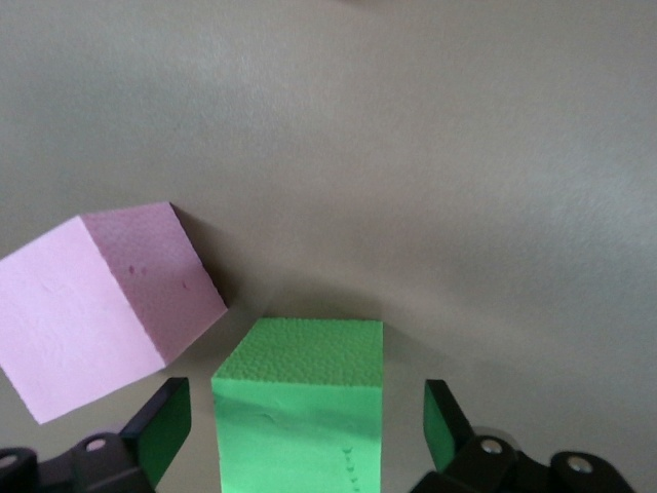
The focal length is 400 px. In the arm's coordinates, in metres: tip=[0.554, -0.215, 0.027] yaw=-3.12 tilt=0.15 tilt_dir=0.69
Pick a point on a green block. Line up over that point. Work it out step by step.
Green block: at (298, 406)
Going straight down, the gripper lands at: (306, 401)
Error right in the picture ≈ 0.002 m
Error up in the picture ≈ 0.014 m
Picture right, in the arm's axes = (cos(yaw), sin(yaw)) = (cos(-3.12), sin(-3.12)) = (-1.000, -0.022)
Picture up, in the arm's axes = (-sin(yaw), cos(yaw)) = (0.022, -1.000)
Move = error right · picture right + error up · picture up = 0.002 · (-1.000, -0.022) + 0.014 · (0.022, -1.000) = (-0.002, -0.014) m
Goal = tip + move = (0.554, -0.215) + (-0.002, -0.014) = (0.552, -0.229) m
Distance to move = √((-0.002)² + (-0.014)²) = 0.014 m
Lined up already (within 0.02 m)? 0.014 < 0.02, so yes
